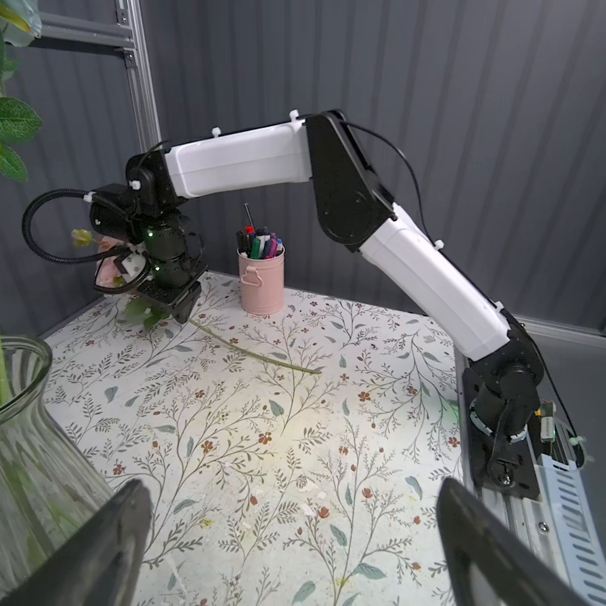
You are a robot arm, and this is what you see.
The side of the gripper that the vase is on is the left.
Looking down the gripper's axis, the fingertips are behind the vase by 4in.
